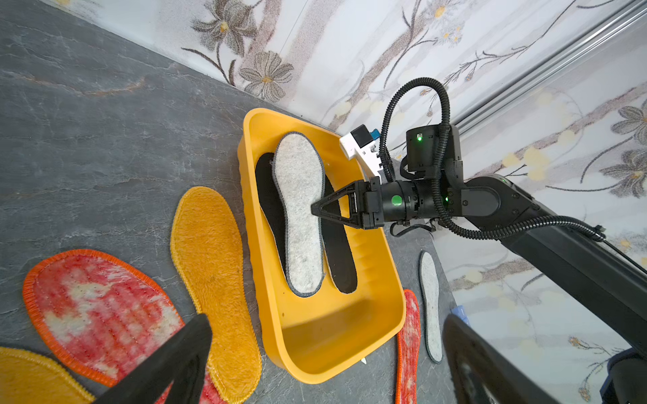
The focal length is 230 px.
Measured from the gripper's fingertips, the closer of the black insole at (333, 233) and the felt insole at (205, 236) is the felt insole.
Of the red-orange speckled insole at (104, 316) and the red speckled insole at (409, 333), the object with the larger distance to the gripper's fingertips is the red speckled insole.
